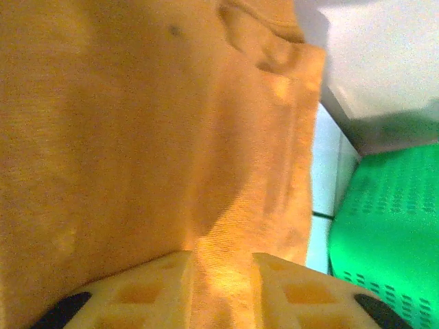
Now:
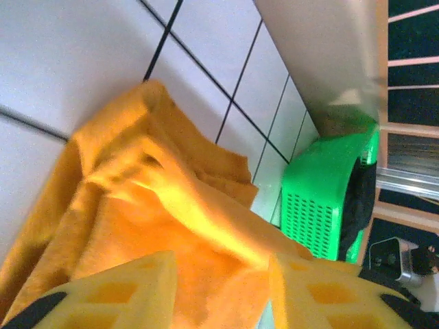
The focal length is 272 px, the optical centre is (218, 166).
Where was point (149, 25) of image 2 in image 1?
out of view
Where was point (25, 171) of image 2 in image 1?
out of view
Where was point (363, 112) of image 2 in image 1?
[426, 119]
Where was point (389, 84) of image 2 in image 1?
out of view
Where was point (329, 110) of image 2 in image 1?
[371, 125]
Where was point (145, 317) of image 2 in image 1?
on the gripper
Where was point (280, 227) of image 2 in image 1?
hidden
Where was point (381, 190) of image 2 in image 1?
out of view
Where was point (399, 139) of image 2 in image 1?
out of view
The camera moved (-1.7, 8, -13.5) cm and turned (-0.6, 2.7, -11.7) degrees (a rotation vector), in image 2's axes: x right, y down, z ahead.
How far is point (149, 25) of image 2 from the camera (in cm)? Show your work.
Match in image 1: out of view, so can't triangulate
Depth ~ 18.1 cm
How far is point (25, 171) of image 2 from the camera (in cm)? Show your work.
Match in image 1: out of view, so can't triangulate
Depth ~ 13.9 cm
